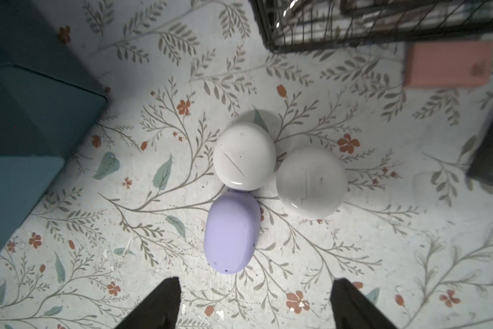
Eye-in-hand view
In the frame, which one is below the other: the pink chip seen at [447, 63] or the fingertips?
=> The fingertips
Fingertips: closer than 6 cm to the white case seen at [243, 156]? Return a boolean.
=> False
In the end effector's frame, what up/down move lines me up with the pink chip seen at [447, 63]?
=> Up by 9.0 cm
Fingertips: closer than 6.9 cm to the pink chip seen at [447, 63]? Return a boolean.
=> False
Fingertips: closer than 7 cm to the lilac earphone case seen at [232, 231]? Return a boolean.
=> True
